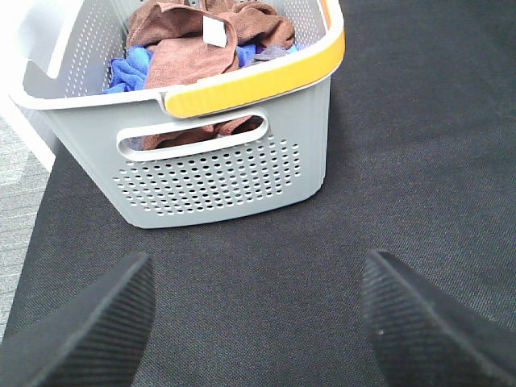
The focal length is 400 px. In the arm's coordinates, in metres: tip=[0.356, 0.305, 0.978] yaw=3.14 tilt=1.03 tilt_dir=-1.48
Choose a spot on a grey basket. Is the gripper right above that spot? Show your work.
Grey basket: at (226, 169)
Spot straight below the gripper: below the image
Gap right in the image ≈ -0.047 m
Gap up in the image ≈ 0.180 m
Image right, in the arm's axes = (cos(yaw), sin(yaw)) = (cos(3.14), sin(3.14)) = (-1.000, 0.002)
Image up, in the arm's axes = (-sin(yaw), cos(yaw)) = (-0.002, -1.000)
Move = gap right × image right + gap up × image up = -0.047 × (-1.000, 0.002) + 0.180 × (-0.002, -1.000) = (0.047, -0.180) m
Goal = tip + move = (0.356, 0.305) + (0.047, -0.180) = (0.403, 0.125) m
Distance to move = √(0.047² + (-0.180)²) = 0.186 m
Lined up (within 0.02 m)? 0.186 ≥ 0.02, so no
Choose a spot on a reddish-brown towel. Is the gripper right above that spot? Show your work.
Reddish-brown towel: at (194, 48)
Spot straight below the gripper: below the image
Gap right in the image ≈ -0.093 m
Gap up in the image ≈ 0.360 m
Image right, in the arm's axes = (cos(yaw), sin(yaw)) = (cos(3.14), sin(3.14)) = (-1.000, 0.002)
Image up, in the arm's axes = (-sin(yaw), cos(yaw)) = (-0.002, -1.000)
Move = gap right × image right + gap up × image up = -0.093 × (-1.000, 0.002) + 0.360 × (-0.002, -1.000) = (0.092, -0.360) m
Goal = tip + move = (0.356, 0.305) + (0.092, -0.360) = (0.448, -0.055) m
Distance to move = √(0.092² + (-0.360)²) = 0.372 m
Lined up (within 0.02 m)? 0.372 ≥ 0.02, so no
